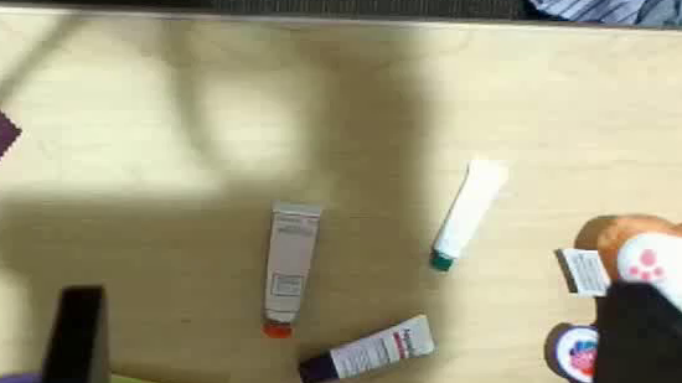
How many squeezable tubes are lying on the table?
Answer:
There are three tubes on the table.
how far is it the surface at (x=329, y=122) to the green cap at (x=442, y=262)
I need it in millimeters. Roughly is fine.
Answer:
110 millimeters
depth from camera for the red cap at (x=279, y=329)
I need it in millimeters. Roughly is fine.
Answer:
553 millimeters
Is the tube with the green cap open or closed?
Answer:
The tube with the green cap is closed.
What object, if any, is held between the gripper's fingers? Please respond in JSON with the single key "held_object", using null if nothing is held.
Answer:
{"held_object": null}
